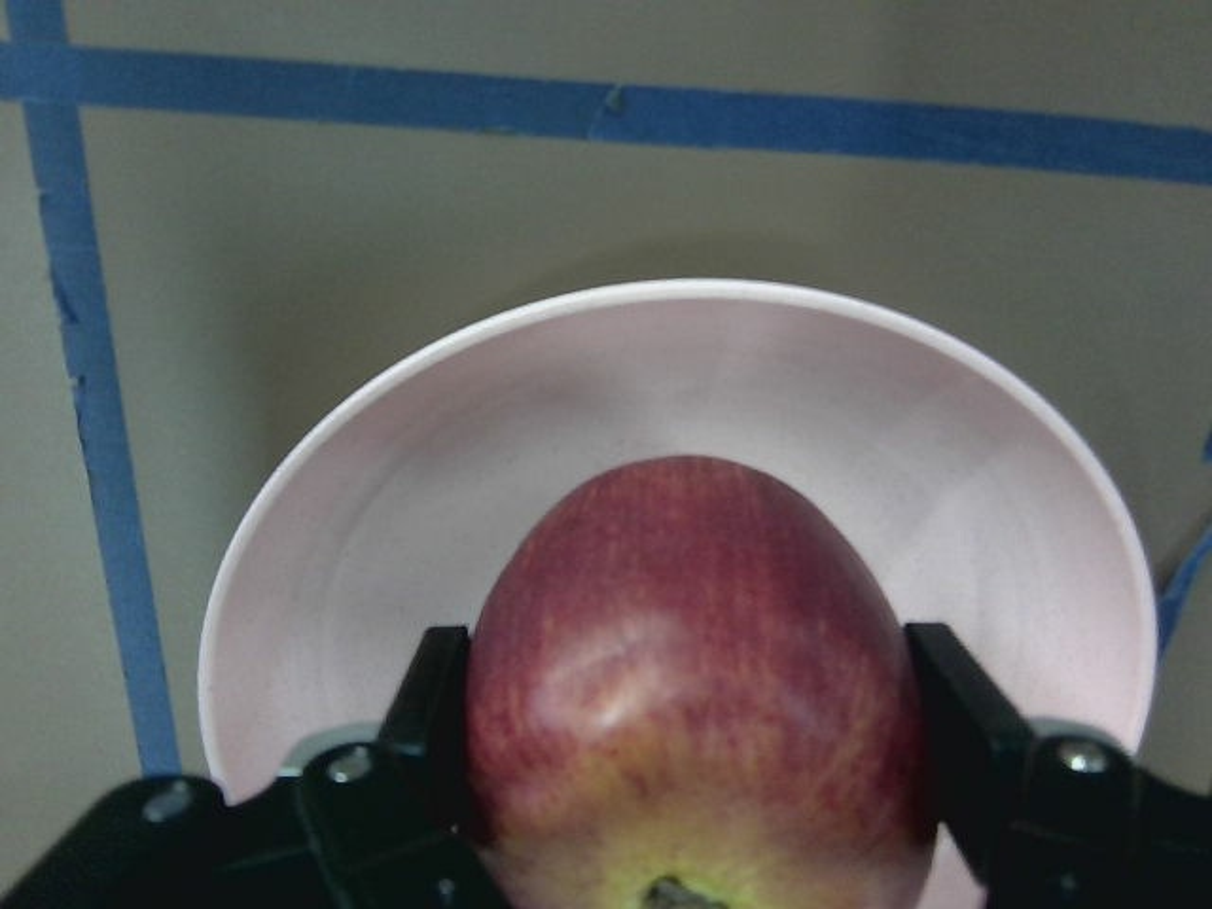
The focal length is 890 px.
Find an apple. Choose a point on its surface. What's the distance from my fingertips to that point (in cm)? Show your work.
Where the fingertips would meet: at (685, 666), depth ≈ 15.9 cm
Apple: at (695, 737), depth ≈ 11.4 cm
Ahead = object depth - fingertip depth = 11.4 - 15.9 = -4.5 cm
Right of the fingertips ≈ -0.2 cm
Down from the fingertips ≈ -0.2 cm
Straight-line distance = √(ahead² + right² + down²) = √((-4.5)² + (-0.2)² + (-0.2)²) = 4.5 cm
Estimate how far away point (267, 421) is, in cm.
18.2
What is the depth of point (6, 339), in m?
0.173
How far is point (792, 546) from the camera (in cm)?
13.6
